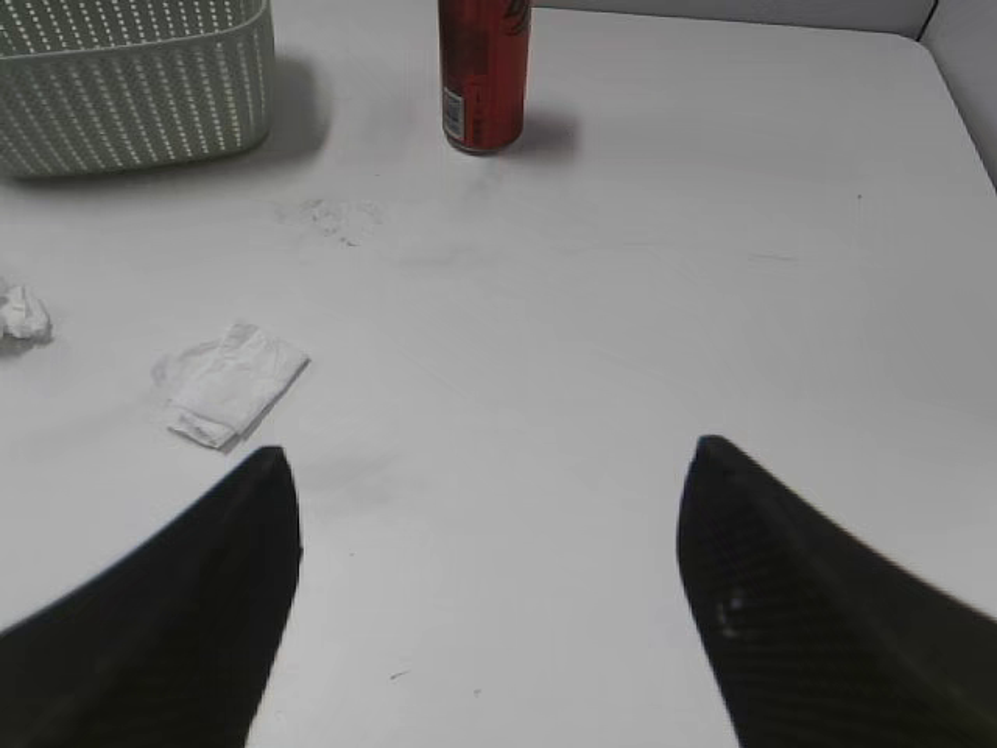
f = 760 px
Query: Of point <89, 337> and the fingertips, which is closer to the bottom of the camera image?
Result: the fingertips
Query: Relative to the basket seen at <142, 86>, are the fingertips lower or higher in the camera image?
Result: lower
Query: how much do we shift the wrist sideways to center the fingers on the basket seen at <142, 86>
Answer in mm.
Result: 189 millimeters left
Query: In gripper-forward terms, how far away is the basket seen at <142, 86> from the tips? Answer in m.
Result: 0.358 meters
